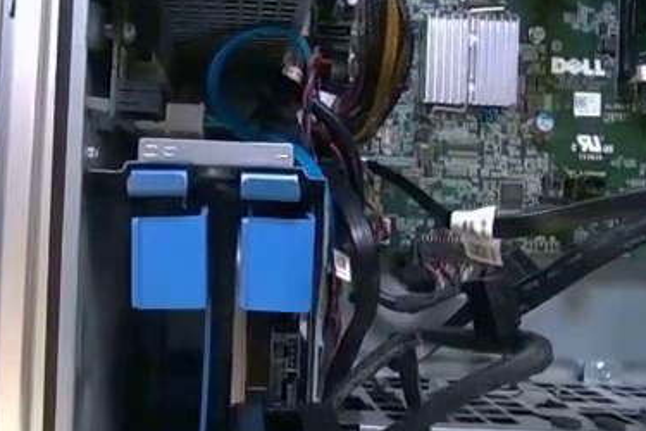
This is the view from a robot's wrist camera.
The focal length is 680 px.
depth of the item at (x=193, y=242)
Answer in metres.
0.192 metres
Measure the width of the item at (x=193, y=242) from the image. Answer in metres.
0.021 metres
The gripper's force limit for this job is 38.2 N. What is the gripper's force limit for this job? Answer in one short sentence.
The gripper's force limit is 38.2 N.
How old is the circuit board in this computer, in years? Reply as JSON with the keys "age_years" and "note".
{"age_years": null, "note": "The age of the circuit board can't be told from the photo."}
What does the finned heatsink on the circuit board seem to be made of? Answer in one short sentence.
It seems to be made of metal.
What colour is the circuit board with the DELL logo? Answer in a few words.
Mostly green.
